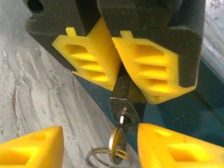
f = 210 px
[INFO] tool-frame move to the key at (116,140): Right 7 mm / down 3 mm / back 0 mm
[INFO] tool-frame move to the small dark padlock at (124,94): Right 10 mm / up 18 mm / forward 5 mm
